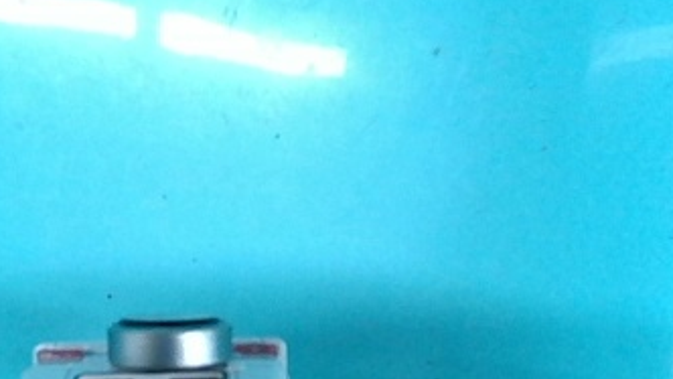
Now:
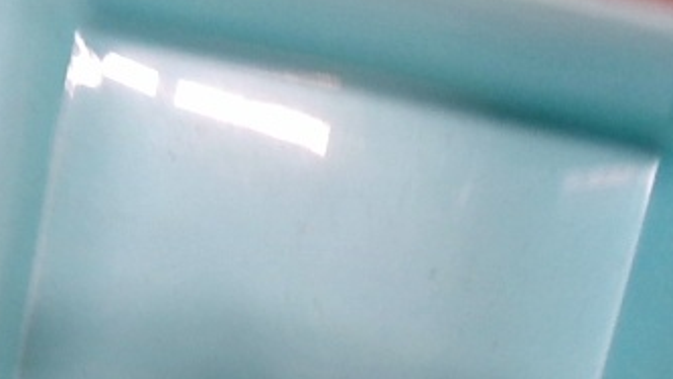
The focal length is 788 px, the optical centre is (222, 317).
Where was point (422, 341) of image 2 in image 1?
[437, 164]
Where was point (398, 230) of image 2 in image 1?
[375, 1]
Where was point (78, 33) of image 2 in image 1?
out of view
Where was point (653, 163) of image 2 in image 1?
out of view
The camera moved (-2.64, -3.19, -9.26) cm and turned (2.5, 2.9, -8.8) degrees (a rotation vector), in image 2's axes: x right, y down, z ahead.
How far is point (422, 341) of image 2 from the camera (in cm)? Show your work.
Same point in image 1: (437, 164)
Lens distortion: small
Without the rotation = (437, 164) rotated by (-2.5, -2.9, 8.8) degrees = (411, 232)
Parallax in y = 232 - 341 = -109 px
Pixels from centre = 232 - 317 = -85 px
Depth = (focal length · move down - pixels from centre · move ahead) / parallax = (788 · (-3.19) - (-85) · (-9.26)) / (-109) = (-2513.72 - 787.1) / (-109) = -3300.82 / (-109) = 30.3 cm
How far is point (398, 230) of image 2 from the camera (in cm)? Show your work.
Same point in image 1: (375, 1)
Lens distortion: small
Without the rotation = (375, 1) rotated by (-2.5, -2.9, 8.8) degrees = (375, 66)
Parallax in y = 66 - 230 = -164 px
Pixels from centre = 66 - 317 = -251 px
Depth = (focal length · move down - pixels from centre · move ahead) / parallax = (788 · (-3.19) - (-251) · (-9.26)) / (-164) = (-2513.72 - 2324.26) / (-164) = -4837.98 / (-164) = 29.5 cm
